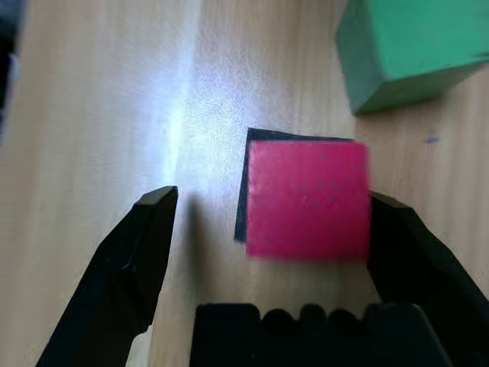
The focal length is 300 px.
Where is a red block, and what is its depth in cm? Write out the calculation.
Position in the image: (309, 195)
Edge pixels: (247, 200), (370, 200)
Size in pixels = 370 - 247 = 123 px
Actual size ≈ 4.2 cm
Distance from the camera = focal length · actual size / size in pixels = 300 · 4.2 / 123 = 10.2 cm
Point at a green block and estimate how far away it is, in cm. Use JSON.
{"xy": [405, 50], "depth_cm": 10.7}
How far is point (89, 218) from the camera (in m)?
0.151
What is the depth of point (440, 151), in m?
0.144
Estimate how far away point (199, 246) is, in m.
0.147
